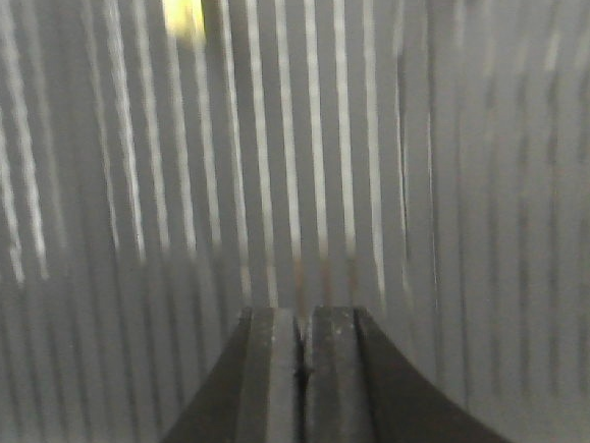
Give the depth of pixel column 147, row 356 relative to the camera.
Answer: 32.5 centimetres
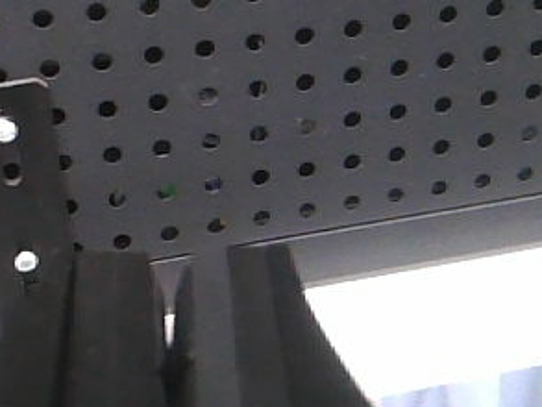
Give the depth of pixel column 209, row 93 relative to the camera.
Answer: 28.5 centimetres
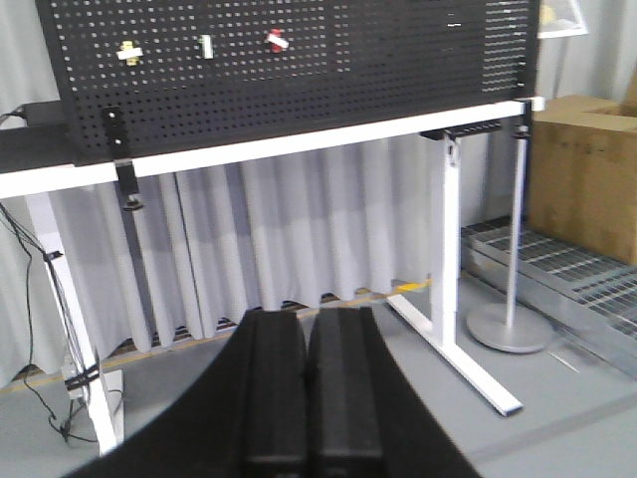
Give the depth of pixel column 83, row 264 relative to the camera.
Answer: 158.3 centimetres
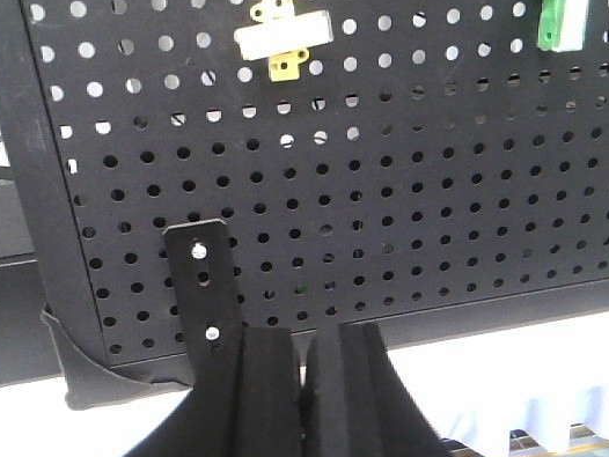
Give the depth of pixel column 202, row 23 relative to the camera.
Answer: 23.7 centimetres
